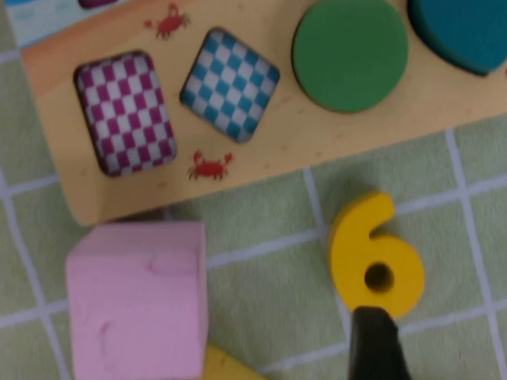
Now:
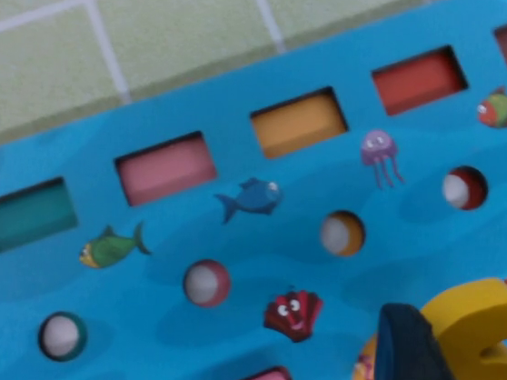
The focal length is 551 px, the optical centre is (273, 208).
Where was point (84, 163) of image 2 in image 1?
out of view
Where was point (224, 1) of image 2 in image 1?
out of view
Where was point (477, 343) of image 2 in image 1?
moved
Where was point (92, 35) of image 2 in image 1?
out of view
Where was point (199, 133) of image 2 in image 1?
out of view
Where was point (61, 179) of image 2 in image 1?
out of view
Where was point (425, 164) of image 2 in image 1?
out of view
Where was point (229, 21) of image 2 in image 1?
out of view
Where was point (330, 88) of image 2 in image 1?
out of view
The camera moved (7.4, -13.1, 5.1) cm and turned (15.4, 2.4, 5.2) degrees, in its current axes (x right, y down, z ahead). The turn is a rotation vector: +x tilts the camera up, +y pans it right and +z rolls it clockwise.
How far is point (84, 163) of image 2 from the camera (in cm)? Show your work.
In image 1: out of view, so can't triangulate
Depth by eye ≈ 14.9 cm
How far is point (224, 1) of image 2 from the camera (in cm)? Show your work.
In image 1: out of view, so can't triangulate
Depth by eye ≈ 18.5 cm
